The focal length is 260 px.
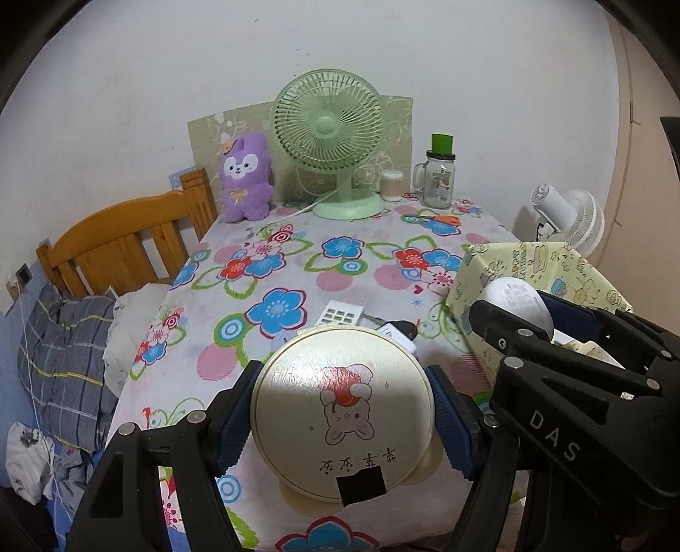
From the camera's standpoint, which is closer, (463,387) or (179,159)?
(463,387)

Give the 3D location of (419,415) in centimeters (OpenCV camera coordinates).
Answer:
(3.1, 4.8, 9.4)

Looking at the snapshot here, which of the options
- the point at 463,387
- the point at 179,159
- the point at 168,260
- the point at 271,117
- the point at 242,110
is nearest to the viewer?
the point at 463,387

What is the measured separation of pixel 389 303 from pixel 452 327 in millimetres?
88

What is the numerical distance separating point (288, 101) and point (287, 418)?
1.616ft

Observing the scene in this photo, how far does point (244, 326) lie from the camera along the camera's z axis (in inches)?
12.56

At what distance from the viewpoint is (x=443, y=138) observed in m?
0.486

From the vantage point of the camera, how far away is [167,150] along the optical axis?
51.6cm

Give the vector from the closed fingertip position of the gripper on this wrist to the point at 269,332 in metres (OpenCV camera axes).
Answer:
(-0.090, 0.009, 0.179)

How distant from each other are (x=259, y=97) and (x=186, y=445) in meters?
0.709

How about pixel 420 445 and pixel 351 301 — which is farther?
pixel 351 301

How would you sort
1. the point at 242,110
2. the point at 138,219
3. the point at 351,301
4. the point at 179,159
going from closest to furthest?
the point at 351,301
the point at 242,110
the point at 179,159
the point at 138,219

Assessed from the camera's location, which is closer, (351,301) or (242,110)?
(351,301)

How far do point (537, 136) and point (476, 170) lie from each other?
304 mm

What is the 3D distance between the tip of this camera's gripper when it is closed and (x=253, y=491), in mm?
155

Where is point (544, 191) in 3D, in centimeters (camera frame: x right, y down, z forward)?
(61.4, -32.2, 57.4)

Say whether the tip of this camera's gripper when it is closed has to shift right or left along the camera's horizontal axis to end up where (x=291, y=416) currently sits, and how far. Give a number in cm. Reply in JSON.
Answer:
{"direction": "left", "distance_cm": 1.9}

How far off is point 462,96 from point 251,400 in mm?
821

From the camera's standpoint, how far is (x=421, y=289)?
1.170 ft

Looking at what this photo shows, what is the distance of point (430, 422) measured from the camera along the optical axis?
9.3 cm

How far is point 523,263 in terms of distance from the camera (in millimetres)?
276

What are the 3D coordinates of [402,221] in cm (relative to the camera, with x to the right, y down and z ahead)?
(12.7, -16.1, 53.4)

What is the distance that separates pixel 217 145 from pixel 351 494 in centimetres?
74.4

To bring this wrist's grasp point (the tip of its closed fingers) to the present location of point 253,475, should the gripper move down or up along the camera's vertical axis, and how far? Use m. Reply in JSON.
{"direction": "down", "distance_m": 0.120}

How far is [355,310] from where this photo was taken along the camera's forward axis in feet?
1.001

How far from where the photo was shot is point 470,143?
60.6 centimetres

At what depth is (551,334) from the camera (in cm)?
11.8
